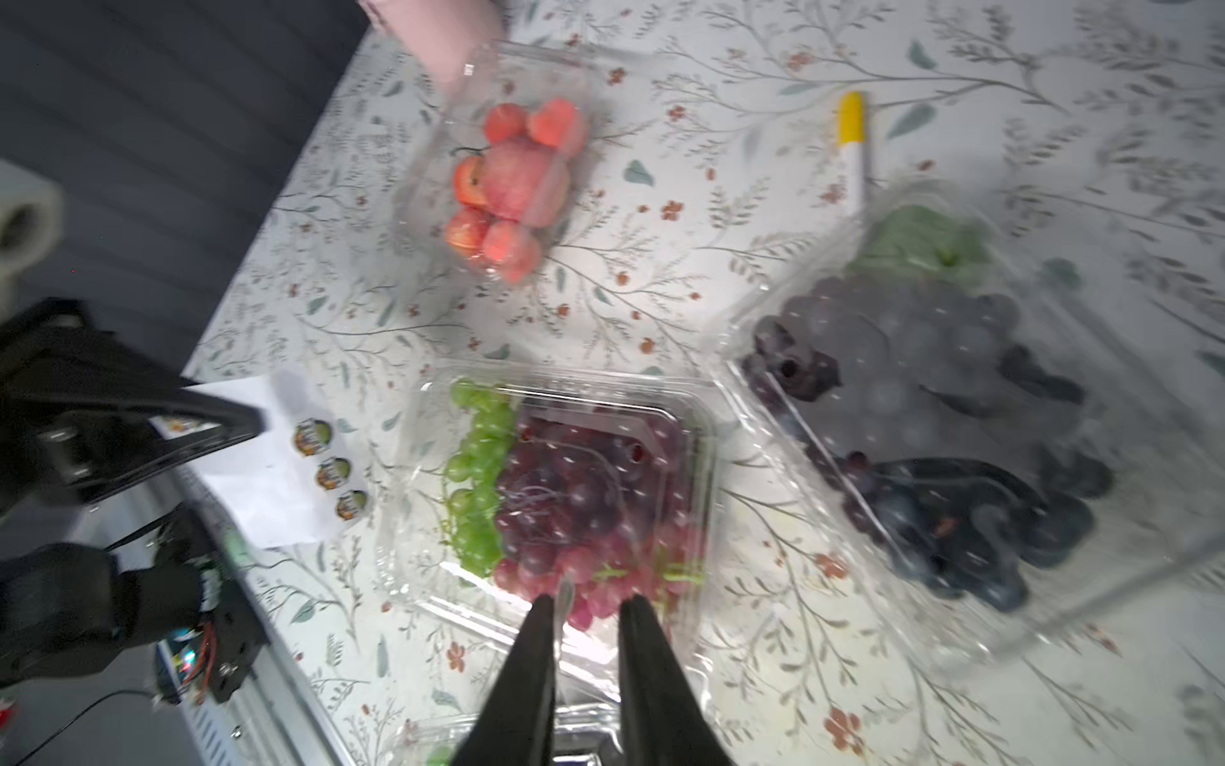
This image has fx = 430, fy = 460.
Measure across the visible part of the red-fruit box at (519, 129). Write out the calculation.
Actual span ~ 22.0 cm
Opposite edges: (452, 258), (560, 51)
Apparent span = sqrt((560 - 452)**2 + (258 - 51)**2) = 233 px
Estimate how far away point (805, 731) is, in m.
0.23
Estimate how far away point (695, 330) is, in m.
0.30
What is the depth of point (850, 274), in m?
0.21
